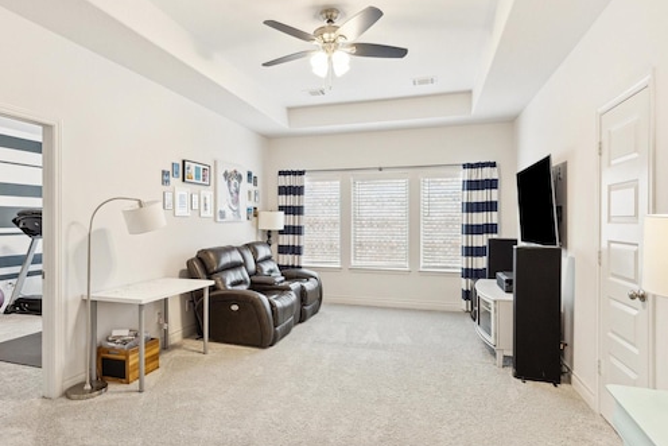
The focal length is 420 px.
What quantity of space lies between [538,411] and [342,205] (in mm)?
4195

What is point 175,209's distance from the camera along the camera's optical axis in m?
4.45

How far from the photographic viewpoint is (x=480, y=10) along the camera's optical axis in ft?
11.3

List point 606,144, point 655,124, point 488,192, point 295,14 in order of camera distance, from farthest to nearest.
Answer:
point 488,192, point 295,14, point 606,144, point 655,124

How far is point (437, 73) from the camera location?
16.0 ft

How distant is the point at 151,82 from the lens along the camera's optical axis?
13.3 ft

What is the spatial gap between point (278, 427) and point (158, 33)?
309 cm

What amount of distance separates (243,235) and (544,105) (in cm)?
407

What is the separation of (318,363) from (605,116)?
294 cm

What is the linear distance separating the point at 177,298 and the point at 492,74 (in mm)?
3952

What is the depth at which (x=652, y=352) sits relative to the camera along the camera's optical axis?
227 cm

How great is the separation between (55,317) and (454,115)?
502 centimetres

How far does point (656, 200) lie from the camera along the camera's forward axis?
2.25 m

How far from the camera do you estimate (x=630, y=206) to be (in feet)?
8.33

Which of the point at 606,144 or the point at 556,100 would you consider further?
the point at 556,100

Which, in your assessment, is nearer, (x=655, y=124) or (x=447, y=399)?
(x=655, y=124)

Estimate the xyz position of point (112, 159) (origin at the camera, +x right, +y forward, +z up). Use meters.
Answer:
(-1.95, 3.52, 0.55)

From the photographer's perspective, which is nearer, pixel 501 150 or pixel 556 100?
pixel 556 100

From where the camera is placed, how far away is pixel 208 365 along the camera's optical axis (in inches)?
145

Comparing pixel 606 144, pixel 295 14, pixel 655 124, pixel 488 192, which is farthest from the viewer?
pixel 488 192

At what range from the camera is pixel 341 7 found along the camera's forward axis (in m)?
3.35

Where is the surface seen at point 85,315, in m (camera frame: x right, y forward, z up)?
(-2.04, 3.25, -0.76)

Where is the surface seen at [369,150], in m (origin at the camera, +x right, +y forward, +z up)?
(0.53, 6.49, 1.11)
